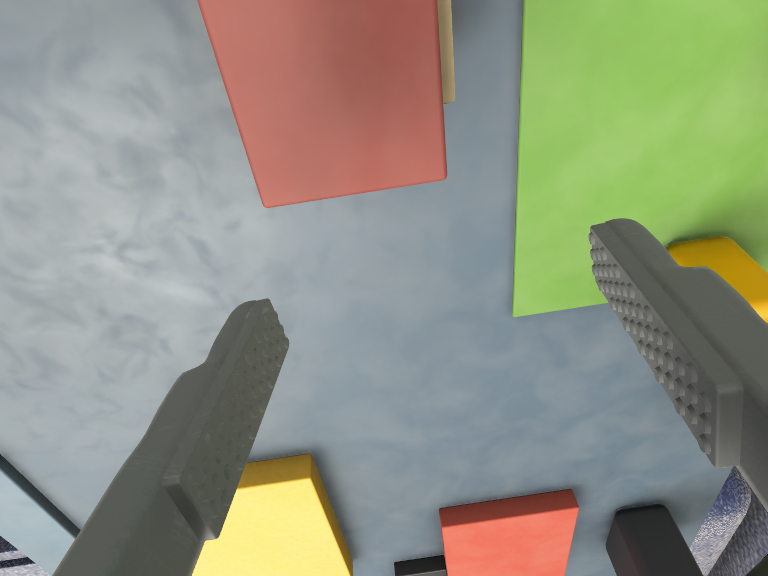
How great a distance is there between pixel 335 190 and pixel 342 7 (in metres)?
0.061

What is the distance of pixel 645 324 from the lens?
97 millimetres

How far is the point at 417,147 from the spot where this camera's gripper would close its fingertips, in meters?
0.072

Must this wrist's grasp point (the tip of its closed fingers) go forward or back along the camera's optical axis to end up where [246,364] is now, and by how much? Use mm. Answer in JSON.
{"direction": "back", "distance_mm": 18}

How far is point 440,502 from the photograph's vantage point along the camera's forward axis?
0.541 m

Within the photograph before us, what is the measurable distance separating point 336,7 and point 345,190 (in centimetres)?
6.1

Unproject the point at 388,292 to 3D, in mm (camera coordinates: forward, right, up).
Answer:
(358, 3, -3)

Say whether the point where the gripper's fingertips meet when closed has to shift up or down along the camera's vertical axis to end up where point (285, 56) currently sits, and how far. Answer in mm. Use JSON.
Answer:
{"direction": "up", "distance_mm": 72}

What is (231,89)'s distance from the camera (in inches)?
6.63

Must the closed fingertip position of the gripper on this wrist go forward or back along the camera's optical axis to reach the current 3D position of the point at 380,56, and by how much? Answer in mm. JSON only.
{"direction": "forward", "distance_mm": 31}

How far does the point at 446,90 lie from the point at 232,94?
0.255 feet

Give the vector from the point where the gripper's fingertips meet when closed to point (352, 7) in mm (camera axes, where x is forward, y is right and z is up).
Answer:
(22, -21, 84)

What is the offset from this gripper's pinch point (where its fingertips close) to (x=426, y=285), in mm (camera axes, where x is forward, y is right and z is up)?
(222, 18, 2)

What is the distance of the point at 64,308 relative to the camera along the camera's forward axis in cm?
34.3

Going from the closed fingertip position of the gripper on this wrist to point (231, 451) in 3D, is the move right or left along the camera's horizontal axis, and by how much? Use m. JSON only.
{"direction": "left", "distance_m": 0.041}

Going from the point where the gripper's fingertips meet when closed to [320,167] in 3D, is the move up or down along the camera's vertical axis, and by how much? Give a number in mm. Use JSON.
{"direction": "up", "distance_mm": 43}

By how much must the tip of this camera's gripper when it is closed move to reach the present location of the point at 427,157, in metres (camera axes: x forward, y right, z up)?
(0.055, 0.004, 0.047)

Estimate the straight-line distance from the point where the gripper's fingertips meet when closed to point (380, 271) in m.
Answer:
0.212

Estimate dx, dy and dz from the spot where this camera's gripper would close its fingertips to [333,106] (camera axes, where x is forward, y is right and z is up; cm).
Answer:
(4.0, -2.8, 6.0)

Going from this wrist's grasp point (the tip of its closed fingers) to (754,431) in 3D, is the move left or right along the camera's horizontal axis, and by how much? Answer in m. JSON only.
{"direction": "right", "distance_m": 0.038}
